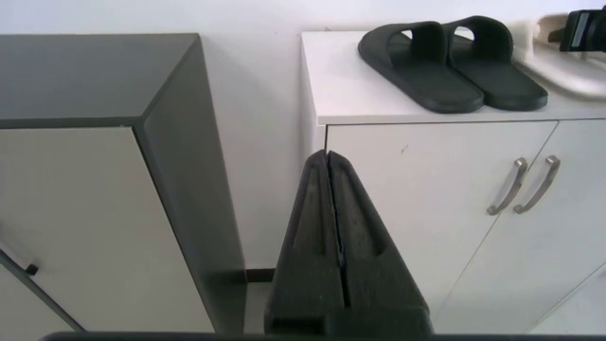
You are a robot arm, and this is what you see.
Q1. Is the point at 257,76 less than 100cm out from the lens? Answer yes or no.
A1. yes

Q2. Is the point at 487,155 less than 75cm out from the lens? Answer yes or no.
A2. yes

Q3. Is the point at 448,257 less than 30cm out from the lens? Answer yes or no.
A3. no

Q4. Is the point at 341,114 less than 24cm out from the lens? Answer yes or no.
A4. no

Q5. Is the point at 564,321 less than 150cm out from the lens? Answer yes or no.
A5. yes

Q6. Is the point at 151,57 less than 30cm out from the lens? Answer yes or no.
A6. no

